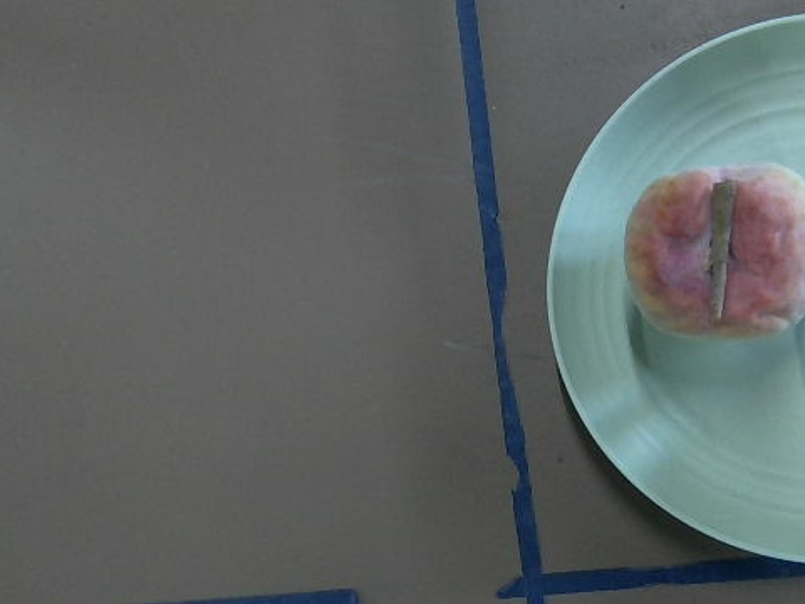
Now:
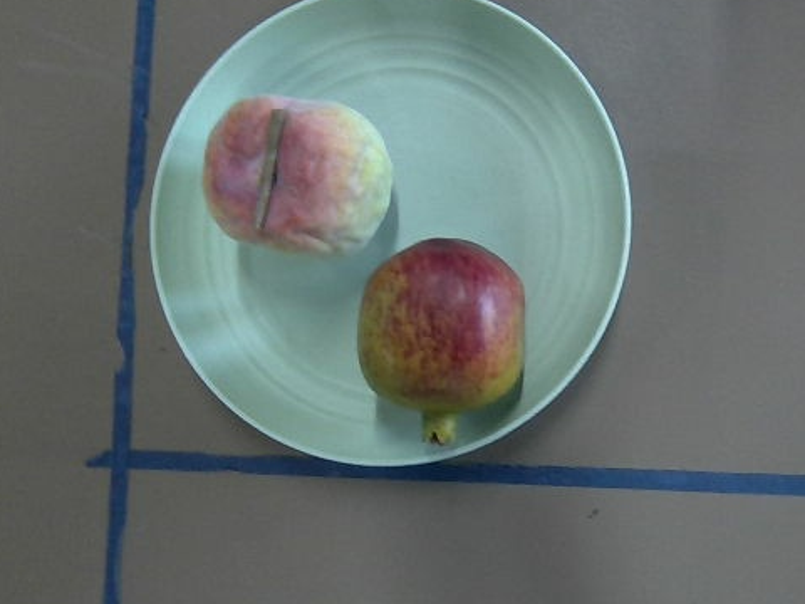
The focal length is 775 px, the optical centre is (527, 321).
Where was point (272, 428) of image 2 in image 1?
[728, 535]
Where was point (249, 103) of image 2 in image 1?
[681, 180]
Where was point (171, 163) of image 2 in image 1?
[558, 260]
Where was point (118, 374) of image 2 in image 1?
[515, 494]
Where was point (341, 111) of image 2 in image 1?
[784, 171]
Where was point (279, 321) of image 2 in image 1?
[692, 411]
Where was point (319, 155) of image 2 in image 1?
[785, 224]
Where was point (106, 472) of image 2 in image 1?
[521, 602]
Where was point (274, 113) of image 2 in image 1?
[718, 187]
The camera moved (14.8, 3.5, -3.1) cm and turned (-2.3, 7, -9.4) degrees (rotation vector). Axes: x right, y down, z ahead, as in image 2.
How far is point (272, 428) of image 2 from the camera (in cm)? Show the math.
In image 1: (728, 535)
Lens distortion: small
With the camera's turn undone = (728, 535) rotated by (2.3, -7, 9.4) degrees = (595, 519)
Disparity in x = 595 − 272 = 323 px
Pixels from centre = 595 − 527 = 68 px
Depth = (focal length × move right − pixels from centre × move ahead) / disparity = (775 × 14.8 − 68 × (-3.1)) / 323 = (11470 − (-210.8)) / 323 = 11680.8 / 323 = 36.2 cm
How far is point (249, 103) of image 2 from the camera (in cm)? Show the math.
In image 1: (681, 180)
Lens distortion: small
With the camera's turn undone = (681, 180) rotated by (2.3, -7, 9.4) degrees = (609, 170)
Disparity in x = 609 − 249 = 360 px
Pixels from centre = 609 − 527 = 82 px
Depth = (focal length × move right − pixels from centre × move ahead) / disparity = (775 × 14.8 − 82 × (-3.1)) / 360 = (11470 − (-254.2)) / 360 = 11724.2 / 360 = 32.6 cm
